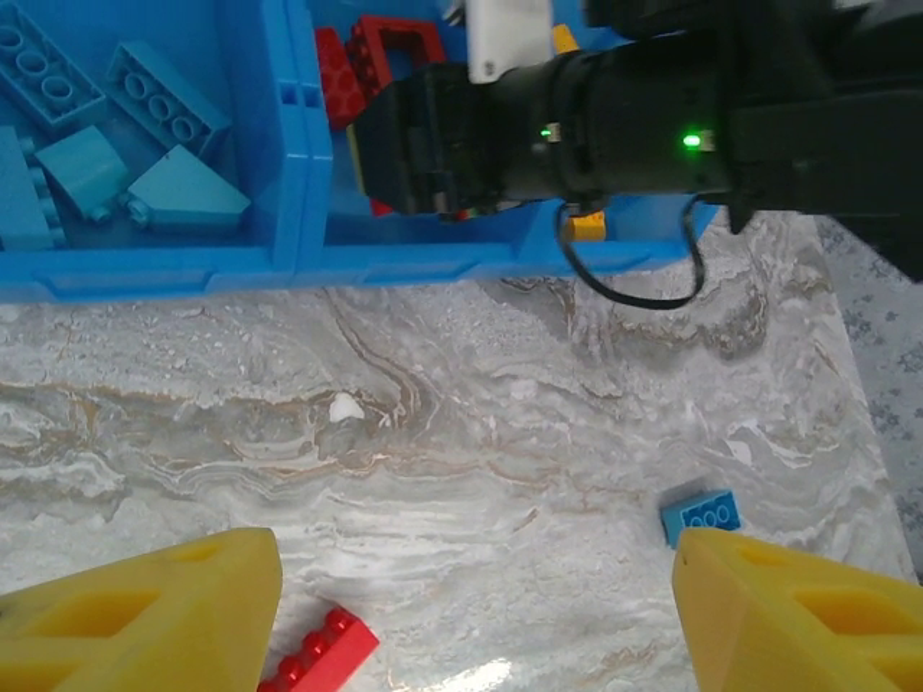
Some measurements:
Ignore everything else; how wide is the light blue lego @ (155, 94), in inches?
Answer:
About 1.4 inches across.
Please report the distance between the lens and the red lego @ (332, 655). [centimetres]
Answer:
It's about 28.7 centimetres away.
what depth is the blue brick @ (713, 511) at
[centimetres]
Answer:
Maybe 44.7 centimetres.
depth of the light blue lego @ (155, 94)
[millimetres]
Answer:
I'd say 313 millimetres.
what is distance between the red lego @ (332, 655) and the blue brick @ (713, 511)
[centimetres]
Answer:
Straight line: 31.0 centimetres.
